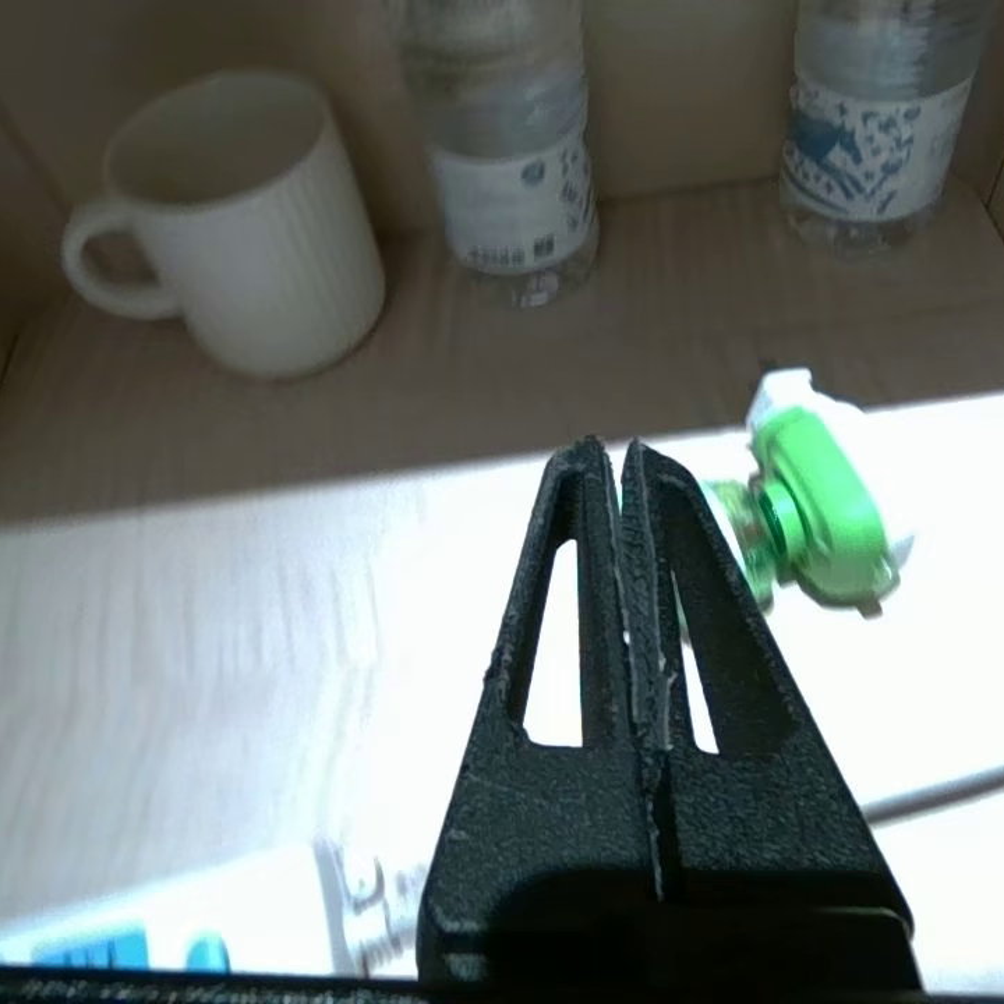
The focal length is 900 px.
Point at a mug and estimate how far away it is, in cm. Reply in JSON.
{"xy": [227, 169], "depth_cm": 39.4}
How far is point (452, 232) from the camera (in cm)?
38.9
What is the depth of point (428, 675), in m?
0.334
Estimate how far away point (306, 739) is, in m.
0.330
